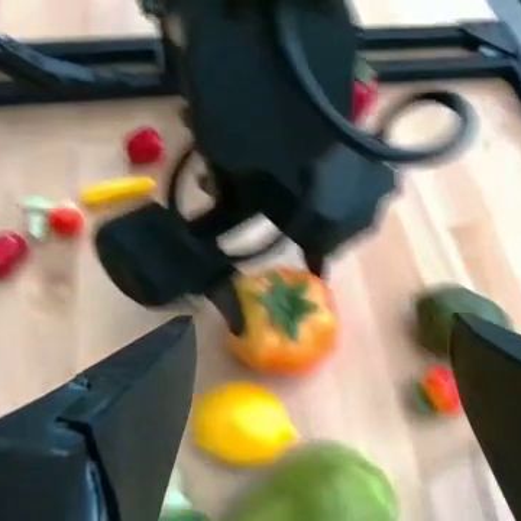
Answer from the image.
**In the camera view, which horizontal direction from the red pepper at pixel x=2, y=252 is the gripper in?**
Right.

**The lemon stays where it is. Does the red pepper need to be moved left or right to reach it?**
Right.

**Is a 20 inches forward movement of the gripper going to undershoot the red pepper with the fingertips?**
No.

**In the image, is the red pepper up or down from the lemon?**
Up.

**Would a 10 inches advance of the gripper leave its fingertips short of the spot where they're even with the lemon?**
No.

